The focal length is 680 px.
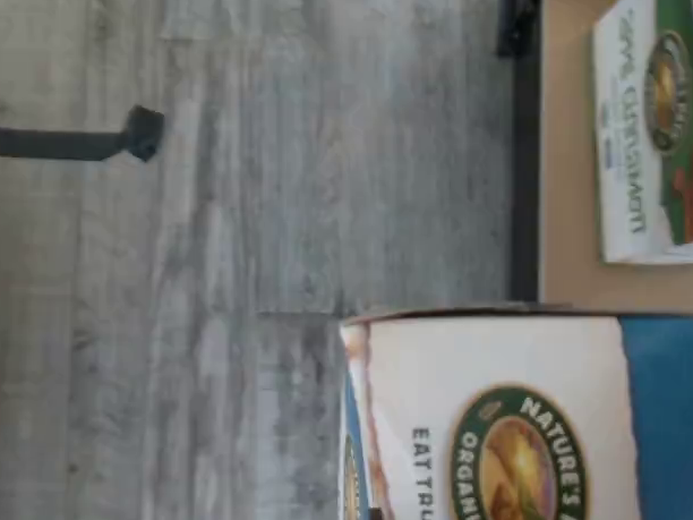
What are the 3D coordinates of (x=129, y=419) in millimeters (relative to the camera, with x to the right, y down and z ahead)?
(-137, 101, 433)

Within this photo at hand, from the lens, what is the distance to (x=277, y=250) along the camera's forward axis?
0.443 m

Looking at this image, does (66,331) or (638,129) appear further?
(66,331)

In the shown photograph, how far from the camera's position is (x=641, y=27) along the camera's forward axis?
0.306m

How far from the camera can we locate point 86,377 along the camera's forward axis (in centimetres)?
43.7

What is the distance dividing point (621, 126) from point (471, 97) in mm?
143

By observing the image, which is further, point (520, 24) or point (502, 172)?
point (502, 172)

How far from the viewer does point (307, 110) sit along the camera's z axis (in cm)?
45.4

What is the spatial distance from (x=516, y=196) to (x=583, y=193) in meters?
0.070

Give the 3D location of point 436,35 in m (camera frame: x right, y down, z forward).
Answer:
(0.060, -0.149, 0.460)

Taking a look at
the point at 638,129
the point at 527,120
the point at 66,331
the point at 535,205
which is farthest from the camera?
the point at 66,331

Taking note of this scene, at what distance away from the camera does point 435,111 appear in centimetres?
45.4

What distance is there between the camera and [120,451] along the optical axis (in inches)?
16.98

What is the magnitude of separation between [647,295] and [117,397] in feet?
1.051

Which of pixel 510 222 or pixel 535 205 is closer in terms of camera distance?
pixel 535 205

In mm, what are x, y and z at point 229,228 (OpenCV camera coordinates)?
(-76, -21, 445)

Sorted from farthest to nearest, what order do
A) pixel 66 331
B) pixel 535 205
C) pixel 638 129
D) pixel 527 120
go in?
pixel 66 331 > pixel 527 120 > pixel 535 205 > pixel 638 129

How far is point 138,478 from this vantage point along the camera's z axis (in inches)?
16.90

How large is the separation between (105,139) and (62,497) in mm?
229

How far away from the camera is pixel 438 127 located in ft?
1.487

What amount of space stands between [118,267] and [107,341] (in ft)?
0.156

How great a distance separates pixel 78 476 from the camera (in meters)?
0.430

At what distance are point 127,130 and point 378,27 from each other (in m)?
0.180
